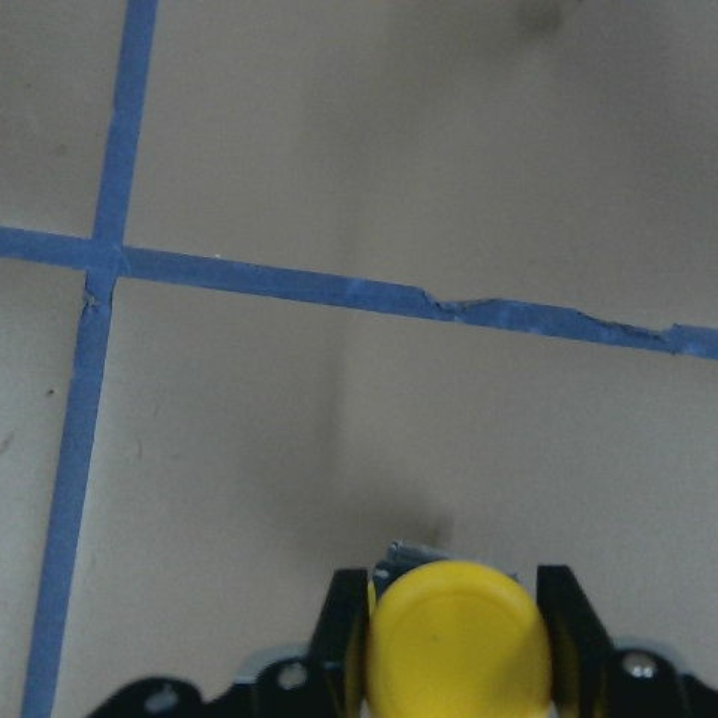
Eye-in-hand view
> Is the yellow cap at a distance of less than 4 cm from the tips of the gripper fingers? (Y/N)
Y
